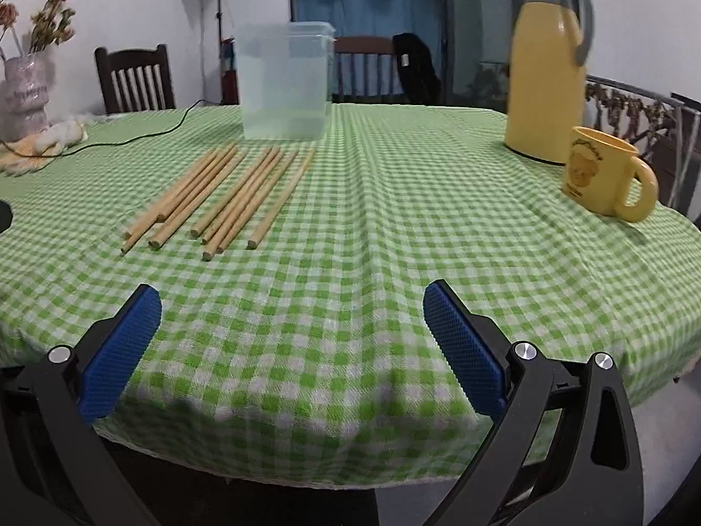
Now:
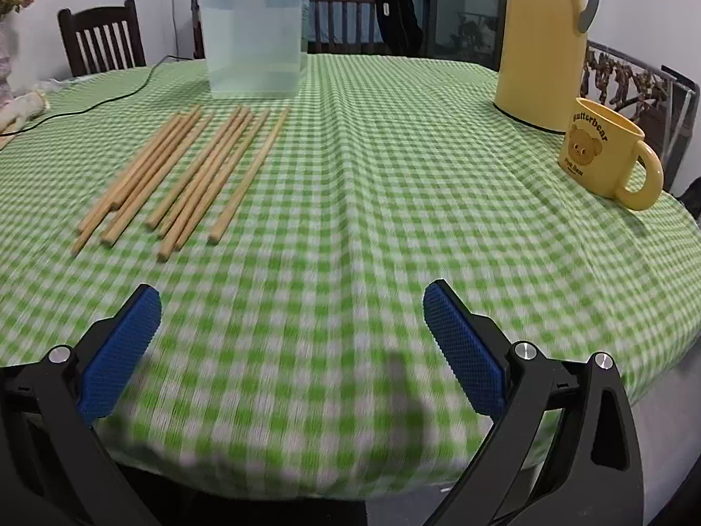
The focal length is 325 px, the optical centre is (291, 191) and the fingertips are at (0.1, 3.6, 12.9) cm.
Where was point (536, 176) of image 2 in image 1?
[537, 198]
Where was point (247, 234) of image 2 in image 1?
[281, 242]
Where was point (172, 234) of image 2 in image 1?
[215, 240]
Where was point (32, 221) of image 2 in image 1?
[79, 226]
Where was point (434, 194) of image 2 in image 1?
[444, 215]
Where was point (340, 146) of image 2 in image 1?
[361, 177]
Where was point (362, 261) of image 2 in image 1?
[380, 261]
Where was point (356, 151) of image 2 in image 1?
[375, 181]
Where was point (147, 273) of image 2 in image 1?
[192, 269]
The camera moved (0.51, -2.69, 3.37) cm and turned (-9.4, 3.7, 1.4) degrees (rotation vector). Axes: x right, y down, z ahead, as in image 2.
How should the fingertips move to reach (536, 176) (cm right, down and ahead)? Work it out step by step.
Same point in image 1: (537, 198)
Lens distortion: too large to triangulate
Estimated depth ~ 22.4 cm
Right of the camera ~ 21.3 cm
Down from the camera ~ -1.3 cm
Offset = (right, down, depth) - fingertips = (21.3, -1.3, 22.4) - (0.1, 3.6, 12.9) = (21.2, -4.9, 9.5) cm
Between the fingers? no
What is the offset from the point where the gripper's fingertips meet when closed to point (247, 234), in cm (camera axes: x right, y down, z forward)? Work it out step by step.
Same point in image 1: (281, 242)
Lens distortion: small
With the camera's turn undone = (281, 242) rotated by (9.4, -3.7, -1.4) degrees = (261, 189)
Parallax in y = 189 - 234 = -45 px
Pixels from centre = 189 - 191 = -2 px
Depth = (focal length * move down - pixels from centre * move ahead) / parallax = (325 * (-2.69) - (-2) * 3.37) / (-45) = (-874.25 - (-6.74)) / (-45) = -867.51 / (-45) = 19.3 cm
Right of the camera = (x - centre x) * depth / focal length = (247 - 291) * 19.3 / 325 = -2.6 cm
Down from the camera = (y - centre y) * depth / focal length = (234 - 191) * 19.3 / 325 = 2.6 cm
Offset = (right, down, depth) - fingertips = (-2.6, 2.6, 19.3) - (0.1, 3.6, 12.9) = (-2.7, -1.0, 6.4) cm
Between the fingers? no
